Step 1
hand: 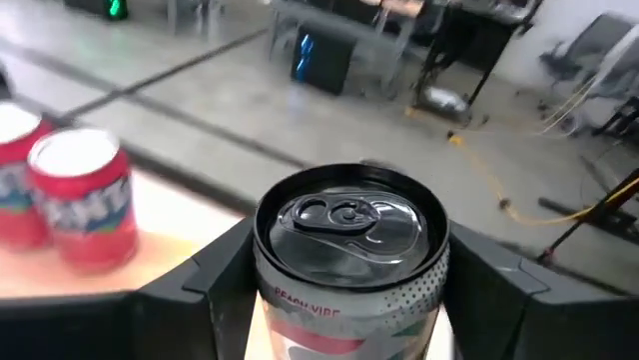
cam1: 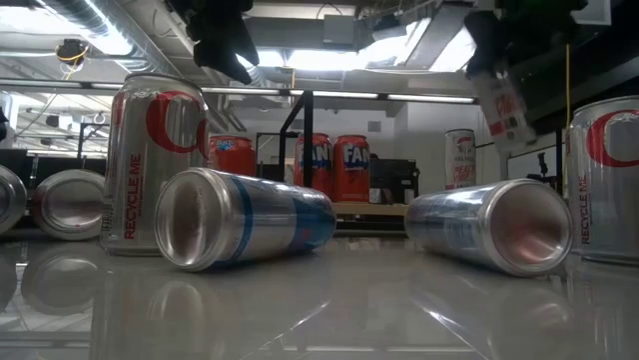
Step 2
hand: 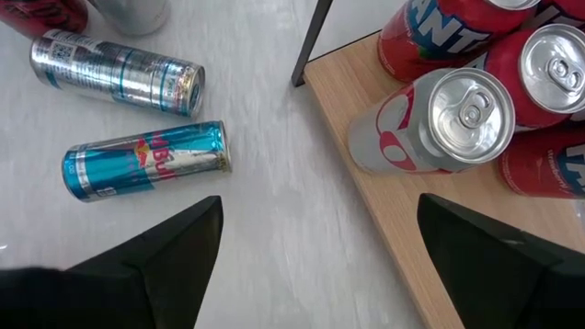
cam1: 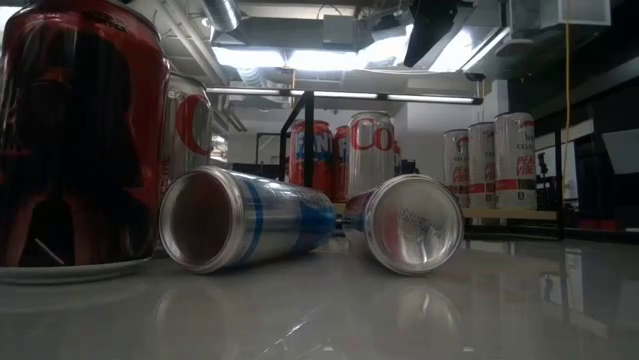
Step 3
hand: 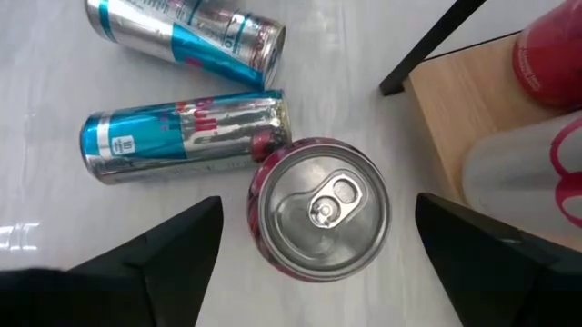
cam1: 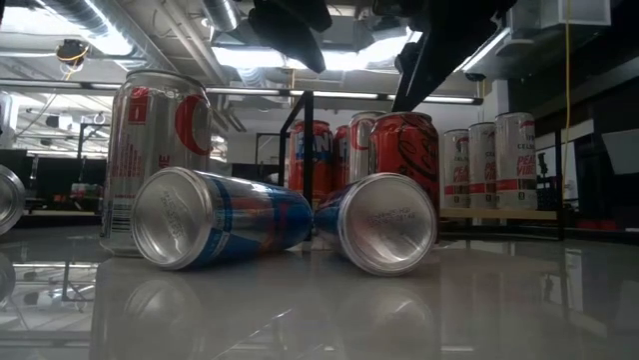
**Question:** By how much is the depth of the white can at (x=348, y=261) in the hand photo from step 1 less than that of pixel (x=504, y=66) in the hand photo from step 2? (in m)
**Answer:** 0.10 m

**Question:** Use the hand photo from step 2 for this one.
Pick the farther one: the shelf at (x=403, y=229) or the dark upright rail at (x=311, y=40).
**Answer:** the shelf

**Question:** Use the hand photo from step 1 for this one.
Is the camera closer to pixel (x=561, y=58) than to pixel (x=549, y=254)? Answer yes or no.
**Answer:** no

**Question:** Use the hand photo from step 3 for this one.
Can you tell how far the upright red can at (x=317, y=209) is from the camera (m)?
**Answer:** roughly 0.12 m

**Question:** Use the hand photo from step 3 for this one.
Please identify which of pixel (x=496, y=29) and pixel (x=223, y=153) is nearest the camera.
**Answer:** pixel (x=223, y=153)

